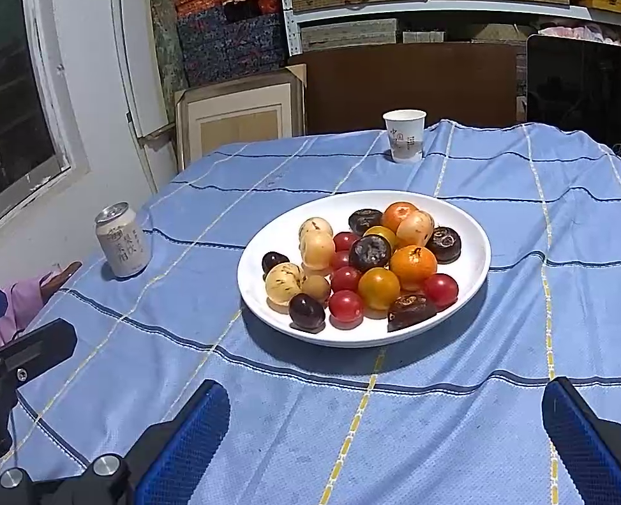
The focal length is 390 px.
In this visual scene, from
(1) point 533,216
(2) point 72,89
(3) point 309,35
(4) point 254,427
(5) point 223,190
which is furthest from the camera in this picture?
(3) point 309,35

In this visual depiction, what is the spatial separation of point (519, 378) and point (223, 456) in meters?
0.237

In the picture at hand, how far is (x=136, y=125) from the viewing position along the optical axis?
1594mm

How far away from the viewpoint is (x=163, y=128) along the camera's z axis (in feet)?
5.659

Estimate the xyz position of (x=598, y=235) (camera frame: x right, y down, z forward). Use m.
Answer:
(0.345, -0.025, 0.383)

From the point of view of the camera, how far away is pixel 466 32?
4.227 ft

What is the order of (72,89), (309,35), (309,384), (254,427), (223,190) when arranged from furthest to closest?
(309,35), (72,89), (223,190), (309,384), (254,427)

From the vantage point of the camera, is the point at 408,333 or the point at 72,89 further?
the point at 72,89

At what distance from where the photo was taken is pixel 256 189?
678 millimetres

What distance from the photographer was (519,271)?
355mm

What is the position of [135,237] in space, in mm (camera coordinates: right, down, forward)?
(-244, -22, 507)

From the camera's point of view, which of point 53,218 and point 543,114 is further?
point 53,218

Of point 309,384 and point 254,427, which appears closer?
point 254,427

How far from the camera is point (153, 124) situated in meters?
1.681

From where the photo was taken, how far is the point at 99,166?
1456mm

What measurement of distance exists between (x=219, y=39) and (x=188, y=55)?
195 millimetres

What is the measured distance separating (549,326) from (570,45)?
1.255 metres

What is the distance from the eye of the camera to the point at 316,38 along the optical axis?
1463 mm

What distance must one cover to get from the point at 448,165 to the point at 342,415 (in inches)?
19.23

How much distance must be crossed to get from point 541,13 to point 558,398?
1.555 meters

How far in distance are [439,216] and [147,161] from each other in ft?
5.225

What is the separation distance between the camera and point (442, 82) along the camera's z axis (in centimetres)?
132.6

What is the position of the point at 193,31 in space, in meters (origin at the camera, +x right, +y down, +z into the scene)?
(-0.616, -1.057, 1.639)
